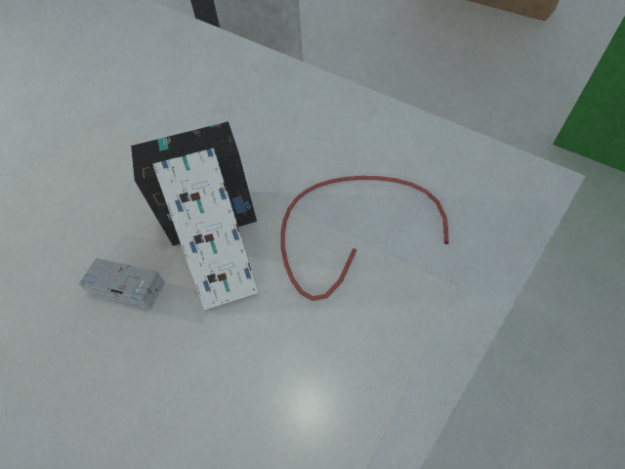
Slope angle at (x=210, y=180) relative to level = 50°
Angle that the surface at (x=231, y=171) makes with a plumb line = 0°
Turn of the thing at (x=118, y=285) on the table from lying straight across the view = 15°
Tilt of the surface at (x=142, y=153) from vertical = 90°
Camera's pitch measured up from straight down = 36°
